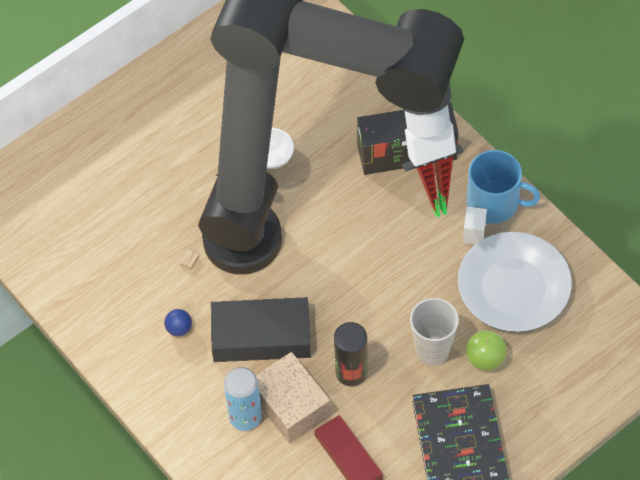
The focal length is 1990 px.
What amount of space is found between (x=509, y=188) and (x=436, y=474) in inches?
21.98

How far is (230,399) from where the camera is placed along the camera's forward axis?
3.13 m

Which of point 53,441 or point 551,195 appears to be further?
point 551,195

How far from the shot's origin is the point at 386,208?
3.42 metres

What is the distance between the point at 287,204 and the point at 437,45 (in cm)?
64.1

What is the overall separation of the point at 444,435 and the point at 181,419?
0.43 m

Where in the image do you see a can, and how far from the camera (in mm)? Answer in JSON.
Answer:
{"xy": [351, 354], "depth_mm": 3149}

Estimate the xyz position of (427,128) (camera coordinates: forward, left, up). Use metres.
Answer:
(2.954, -0.160, 0.165)

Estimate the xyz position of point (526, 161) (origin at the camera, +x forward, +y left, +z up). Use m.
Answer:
(4.180, -0.434, 0.165)

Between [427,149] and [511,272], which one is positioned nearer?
[427,149]

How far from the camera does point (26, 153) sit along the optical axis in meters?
3.50

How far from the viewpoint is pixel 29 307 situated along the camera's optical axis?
3342 millimetres

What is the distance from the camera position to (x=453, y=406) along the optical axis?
320.5 centimetres

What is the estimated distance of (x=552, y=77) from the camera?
14.058ft

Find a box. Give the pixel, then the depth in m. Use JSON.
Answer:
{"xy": [260, 329], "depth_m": 3.255}

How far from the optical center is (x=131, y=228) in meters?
3.41

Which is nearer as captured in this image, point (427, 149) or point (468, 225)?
point (427, 149)

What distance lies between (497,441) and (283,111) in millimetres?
740

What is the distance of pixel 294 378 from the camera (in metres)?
3.20
